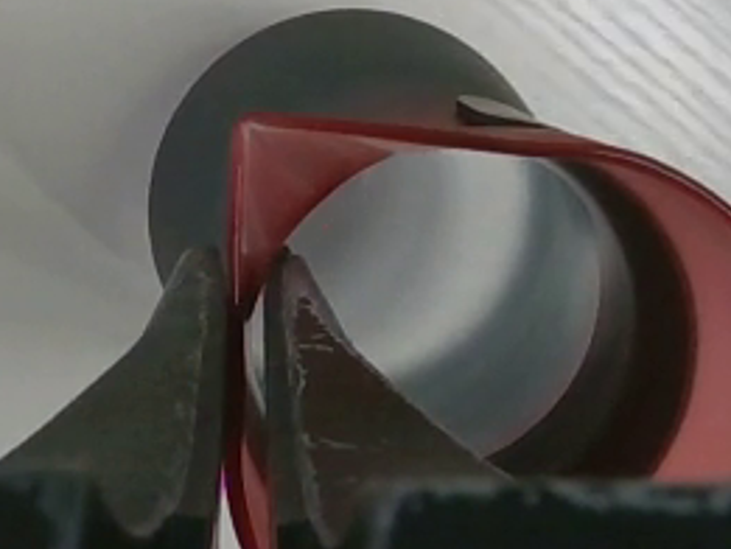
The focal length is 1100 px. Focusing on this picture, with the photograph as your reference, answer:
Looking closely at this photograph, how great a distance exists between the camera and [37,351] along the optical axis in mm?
268

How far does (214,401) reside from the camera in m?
0.096

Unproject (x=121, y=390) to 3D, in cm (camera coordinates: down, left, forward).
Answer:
(1.0, 2.2, 9.6)

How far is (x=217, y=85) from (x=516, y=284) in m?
0.093

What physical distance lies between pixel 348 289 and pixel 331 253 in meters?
0.010

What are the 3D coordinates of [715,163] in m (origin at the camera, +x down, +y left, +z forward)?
(-0.030, -0.093, 0.300)

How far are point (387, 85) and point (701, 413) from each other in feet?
0.388

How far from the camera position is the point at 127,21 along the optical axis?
0.256m

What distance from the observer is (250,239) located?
0.447ft

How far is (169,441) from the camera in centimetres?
8.5

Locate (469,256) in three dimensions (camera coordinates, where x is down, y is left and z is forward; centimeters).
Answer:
(-0.5, -2.6, 28.7)

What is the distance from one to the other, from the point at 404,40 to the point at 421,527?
0.801 ft

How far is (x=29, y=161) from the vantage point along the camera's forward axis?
258 mm

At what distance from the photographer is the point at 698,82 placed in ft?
0.965

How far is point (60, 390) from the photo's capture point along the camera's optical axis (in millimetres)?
272

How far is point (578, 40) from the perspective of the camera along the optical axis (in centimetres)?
28.4
